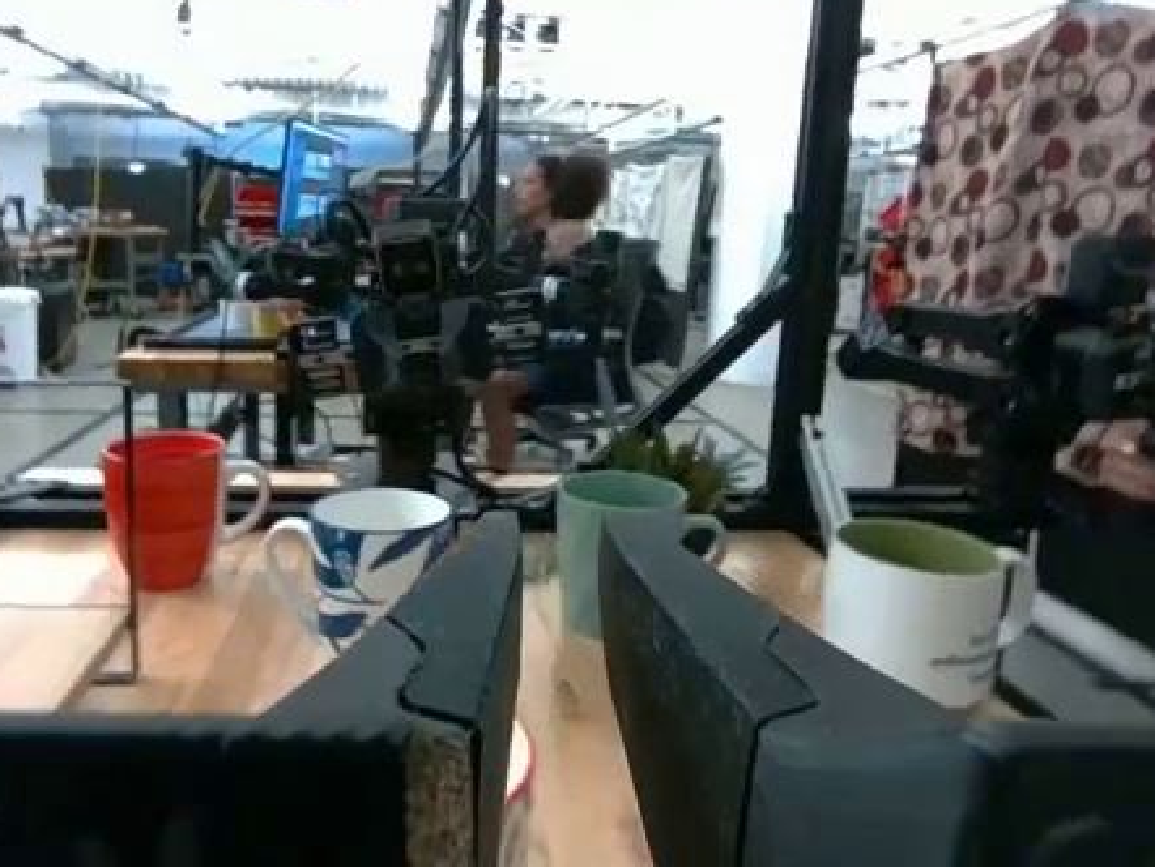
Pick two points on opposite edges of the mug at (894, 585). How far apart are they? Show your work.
Actual size ~ 12.1 cm
Edge pixels: (828, 552), (1013, 644)
Apparent size = sqrt((1013 - 828)**2 + (644 - 552)**2) = 207 px
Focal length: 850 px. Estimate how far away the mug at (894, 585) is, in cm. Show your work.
Depth = focal length * actual size / apparent size = 850 * 12.1 / 207 = 49.7 cm
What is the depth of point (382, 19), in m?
4.68
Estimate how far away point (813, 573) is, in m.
0.70
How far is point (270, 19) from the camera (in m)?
4.63
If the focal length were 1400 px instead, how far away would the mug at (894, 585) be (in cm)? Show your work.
Depth = focal length * actual size / apparent size = 1400 * 12.1 / 207 = 81.8 cm
